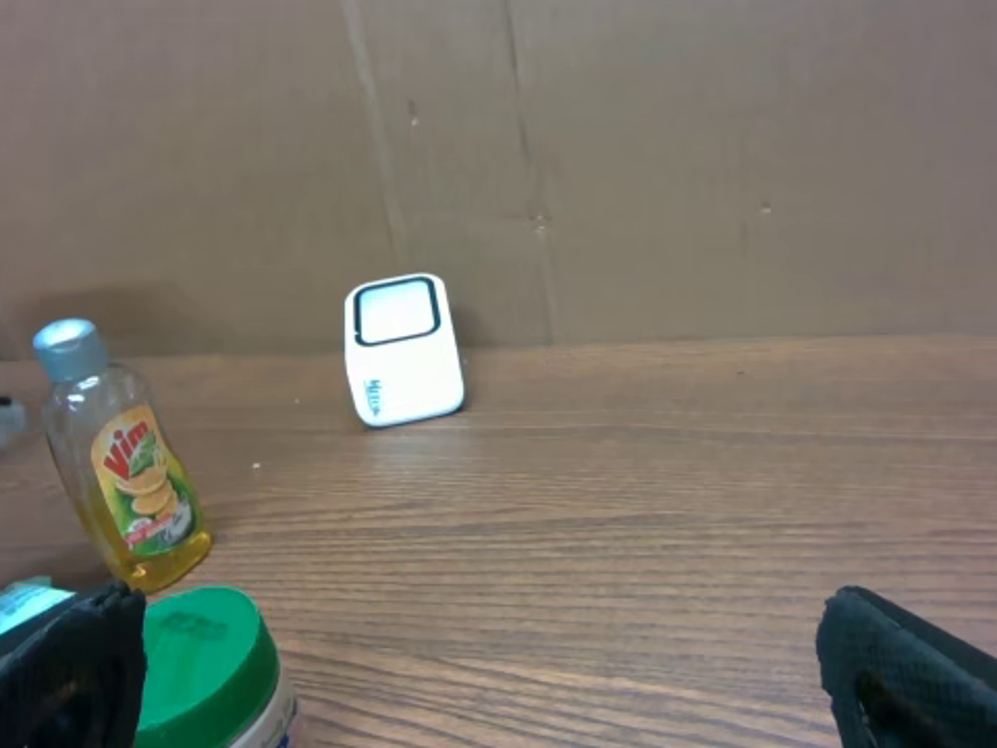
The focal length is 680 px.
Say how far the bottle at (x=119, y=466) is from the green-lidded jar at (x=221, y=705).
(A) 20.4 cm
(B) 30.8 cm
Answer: A
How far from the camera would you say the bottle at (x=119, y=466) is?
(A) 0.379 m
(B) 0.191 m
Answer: A
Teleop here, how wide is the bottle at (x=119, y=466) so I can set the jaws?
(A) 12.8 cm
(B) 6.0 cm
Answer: B
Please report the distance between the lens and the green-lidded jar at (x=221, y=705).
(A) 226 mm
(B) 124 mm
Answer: A
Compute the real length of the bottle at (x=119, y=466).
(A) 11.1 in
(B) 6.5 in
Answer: B
